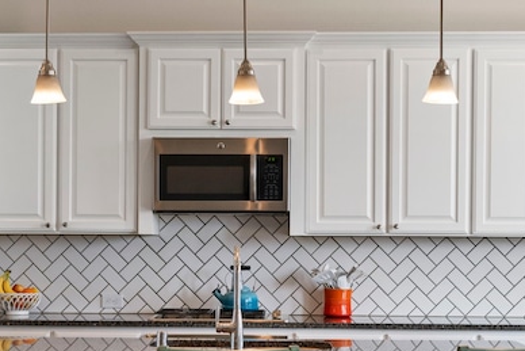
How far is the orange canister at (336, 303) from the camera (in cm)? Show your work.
Endpoints: (337, 287), (337, 319)
Physical size ≈ 17.8 cm
Size in the image = 319 - 287 = 32 px
Focal length ≈ 920 px
Depth = focal length * physical size / size in the image = 920 * 17.8 / 32 = 511.8 cm
